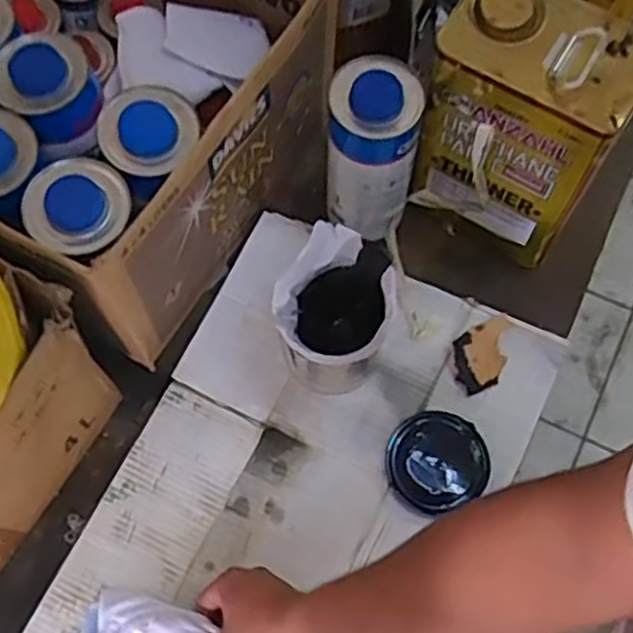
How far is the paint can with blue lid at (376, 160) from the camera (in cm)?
72.8
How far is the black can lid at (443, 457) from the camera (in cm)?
74.8
